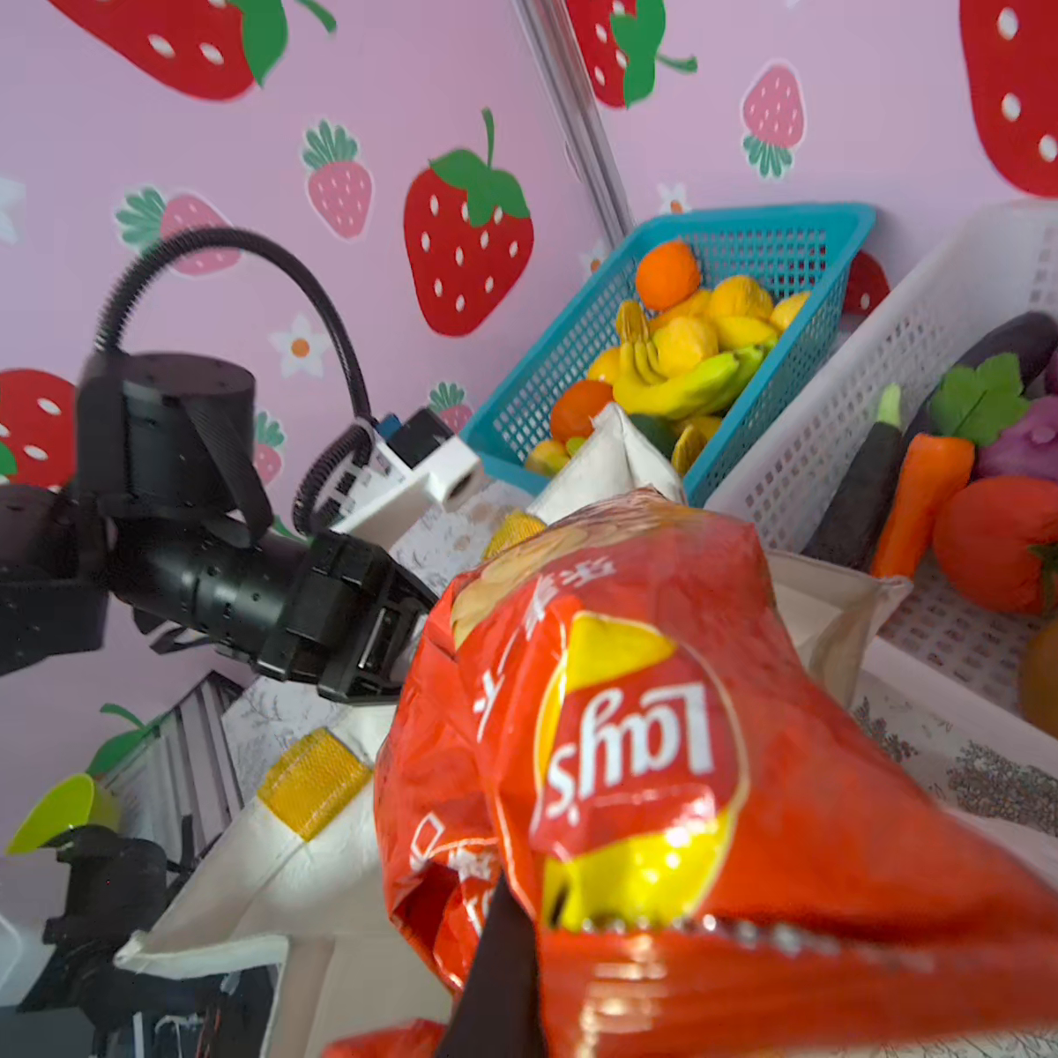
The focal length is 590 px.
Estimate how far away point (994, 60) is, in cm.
39.5
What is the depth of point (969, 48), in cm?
40.1
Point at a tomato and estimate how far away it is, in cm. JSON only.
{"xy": [1008, 545], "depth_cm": 32.4}
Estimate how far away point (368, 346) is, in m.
0.667
